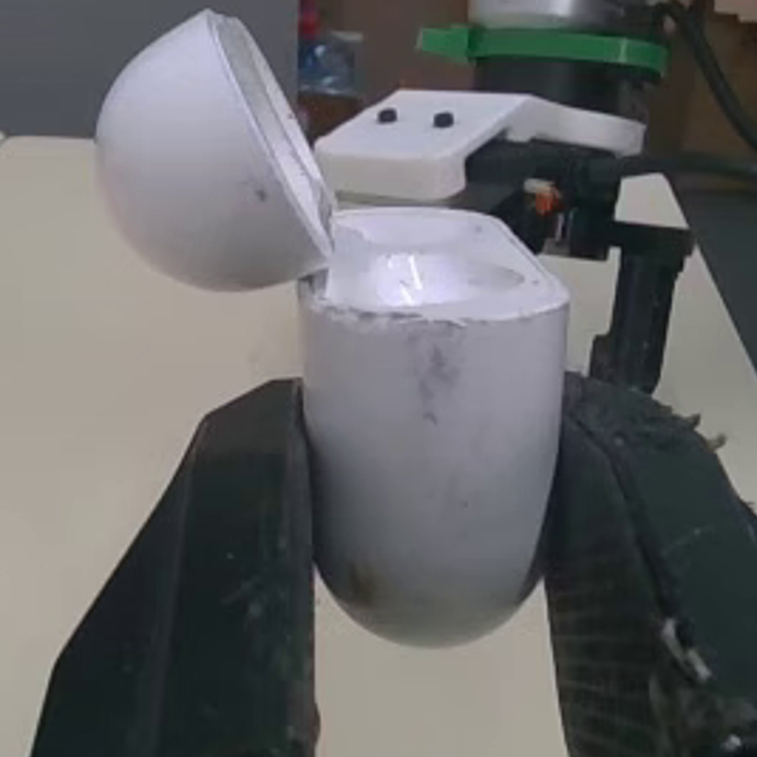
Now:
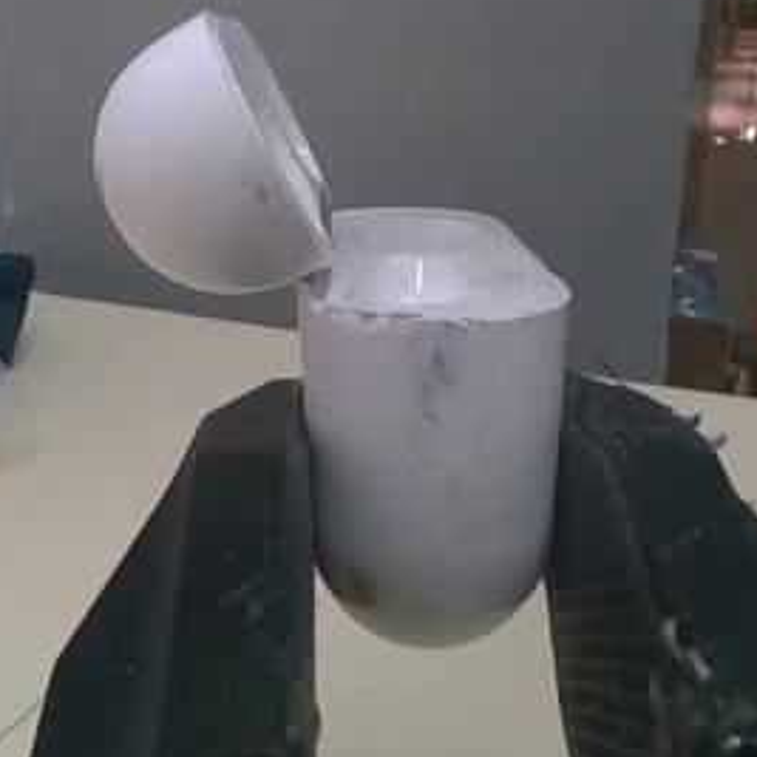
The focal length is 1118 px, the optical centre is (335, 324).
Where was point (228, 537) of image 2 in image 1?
on the gripper
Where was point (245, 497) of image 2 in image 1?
on the gripper
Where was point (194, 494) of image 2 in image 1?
on the gripper
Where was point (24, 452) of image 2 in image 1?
out of view
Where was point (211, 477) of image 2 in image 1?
on the gripper
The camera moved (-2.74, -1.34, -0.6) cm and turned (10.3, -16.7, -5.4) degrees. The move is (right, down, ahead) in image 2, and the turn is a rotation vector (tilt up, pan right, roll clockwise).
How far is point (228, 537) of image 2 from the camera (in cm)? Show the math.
In image 1: it moves with the camera, so can't triangulate
Estimated depth: about 7.2 cm
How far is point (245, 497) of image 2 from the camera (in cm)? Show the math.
In image 1: it moves with the camera, so can't triangulate
Estimated depth: about 7.6 cm
